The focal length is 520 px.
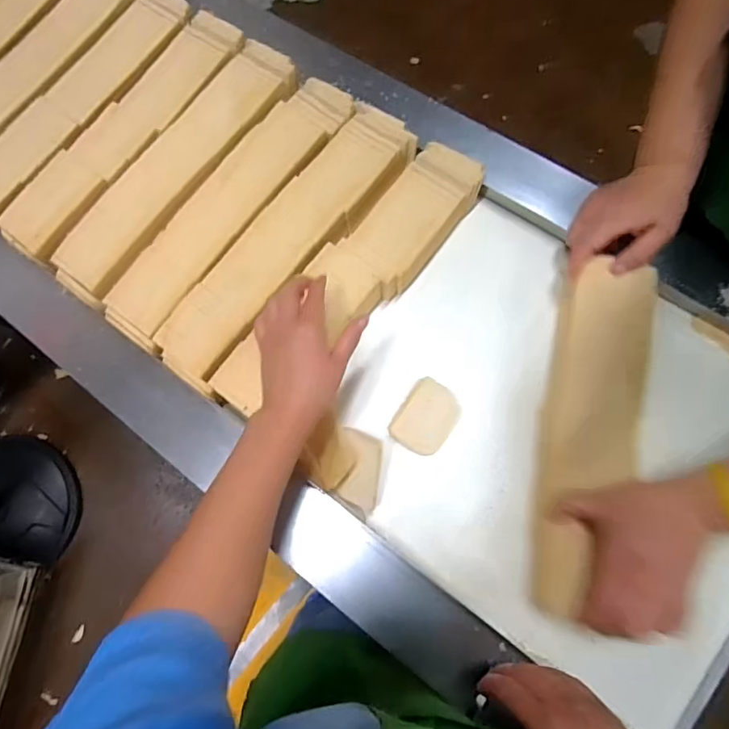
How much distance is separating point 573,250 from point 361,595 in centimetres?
41.5

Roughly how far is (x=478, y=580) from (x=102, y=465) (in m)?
1.26

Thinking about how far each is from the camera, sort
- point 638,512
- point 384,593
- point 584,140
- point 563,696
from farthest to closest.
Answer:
point 584,140
point 384,593
point 638,512
point 563,696

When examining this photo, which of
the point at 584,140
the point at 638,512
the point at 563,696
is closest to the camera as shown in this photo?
the point at 563,696

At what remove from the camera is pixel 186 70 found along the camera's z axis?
641 millimetres

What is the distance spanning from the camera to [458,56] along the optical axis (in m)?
1.83

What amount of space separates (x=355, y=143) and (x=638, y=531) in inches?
19.03

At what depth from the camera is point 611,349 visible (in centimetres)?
53.1

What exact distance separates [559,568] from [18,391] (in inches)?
59.90

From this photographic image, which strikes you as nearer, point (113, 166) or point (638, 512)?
point (638, 512)

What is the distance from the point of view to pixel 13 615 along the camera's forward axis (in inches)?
48.01

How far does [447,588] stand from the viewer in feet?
1.77

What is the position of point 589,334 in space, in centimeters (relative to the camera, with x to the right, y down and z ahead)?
(22.4, -3.0, 54.5)

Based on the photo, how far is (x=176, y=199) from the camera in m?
0.60

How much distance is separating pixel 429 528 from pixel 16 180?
0.64 m

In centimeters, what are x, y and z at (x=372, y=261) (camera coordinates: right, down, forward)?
(0.7, -11.3, 57.3)

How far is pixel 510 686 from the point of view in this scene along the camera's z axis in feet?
1.27

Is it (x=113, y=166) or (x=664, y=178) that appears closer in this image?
(x=664, y=178)

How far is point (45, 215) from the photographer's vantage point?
59.3 cm

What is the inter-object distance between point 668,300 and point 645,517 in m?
0.28

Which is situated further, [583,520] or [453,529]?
[453,529]

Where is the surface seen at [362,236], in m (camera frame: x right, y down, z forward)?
(-0.005, -0.143, 0.582)

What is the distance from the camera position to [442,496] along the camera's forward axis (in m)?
0.56
